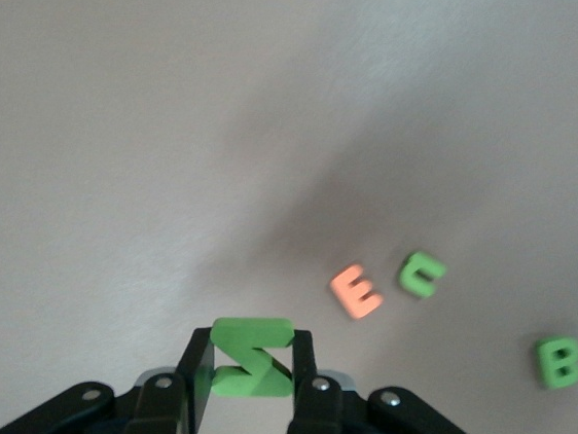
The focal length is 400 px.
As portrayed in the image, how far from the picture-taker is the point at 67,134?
0.833 feet

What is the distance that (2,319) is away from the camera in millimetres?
254

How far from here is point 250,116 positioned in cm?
26.1

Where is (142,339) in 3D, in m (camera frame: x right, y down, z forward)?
(-0.097, 0.081, 0.260)

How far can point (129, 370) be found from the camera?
26.0 cm

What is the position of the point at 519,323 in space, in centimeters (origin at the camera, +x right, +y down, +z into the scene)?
(15.7, 7.3, 27.5)

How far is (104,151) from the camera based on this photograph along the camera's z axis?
0.256 meters

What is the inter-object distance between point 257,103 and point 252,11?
6.0 centimetres

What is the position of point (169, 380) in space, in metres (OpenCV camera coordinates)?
(-0.037, 0.050, 0.122)

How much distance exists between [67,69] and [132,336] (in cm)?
18.0

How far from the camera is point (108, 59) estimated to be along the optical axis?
0.254 m

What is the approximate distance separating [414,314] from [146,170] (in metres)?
0.203

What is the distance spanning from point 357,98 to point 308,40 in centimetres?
5.0

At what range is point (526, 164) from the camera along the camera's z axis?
10.74 inches

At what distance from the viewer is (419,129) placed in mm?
268

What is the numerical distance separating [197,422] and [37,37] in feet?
0.845

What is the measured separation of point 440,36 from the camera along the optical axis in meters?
0.267

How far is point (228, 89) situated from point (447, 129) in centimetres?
14.8
